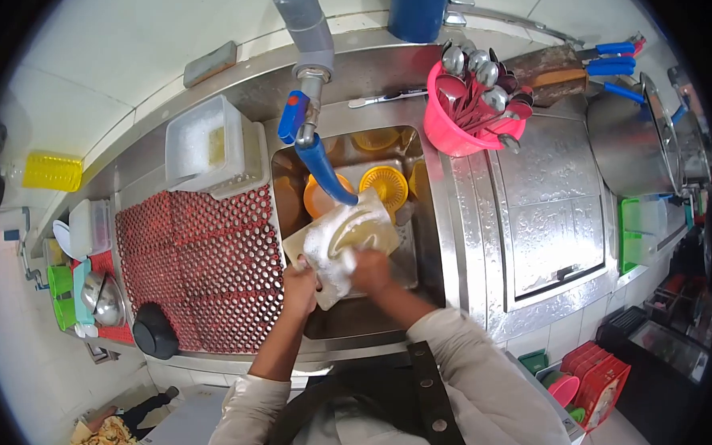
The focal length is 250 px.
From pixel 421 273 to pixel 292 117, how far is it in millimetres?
643

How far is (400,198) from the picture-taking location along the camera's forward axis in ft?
2.325

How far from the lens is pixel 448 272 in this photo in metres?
0.451

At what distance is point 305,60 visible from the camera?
156mm

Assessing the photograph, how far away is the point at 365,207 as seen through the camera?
20.34 inches

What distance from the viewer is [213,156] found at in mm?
357

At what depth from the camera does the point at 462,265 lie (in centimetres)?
44.5

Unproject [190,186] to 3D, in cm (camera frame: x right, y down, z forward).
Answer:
(-28.5, -6.9, 35.4)

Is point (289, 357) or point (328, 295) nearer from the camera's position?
point (289, 357)

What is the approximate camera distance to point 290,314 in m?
0.350

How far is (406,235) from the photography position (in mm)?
716

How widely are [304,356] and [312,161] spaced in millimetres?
471

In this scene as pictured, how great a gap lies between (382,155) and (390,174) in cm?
6.4

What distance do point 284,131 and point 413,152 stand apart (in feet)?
1.698

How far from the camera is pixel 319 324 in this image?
0.529 metres

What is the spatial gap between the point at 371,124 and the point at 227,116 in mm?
271

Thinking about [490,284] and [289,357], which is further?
[490,284]

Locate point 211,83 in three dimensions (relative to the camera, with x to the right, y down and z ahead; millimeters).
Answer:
(-238, -239, 309)

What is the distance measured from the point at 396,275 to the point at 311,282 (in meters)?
0.413

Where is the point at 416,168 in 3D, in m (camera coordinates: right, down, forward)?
(0.161, -0.147, 0.634)
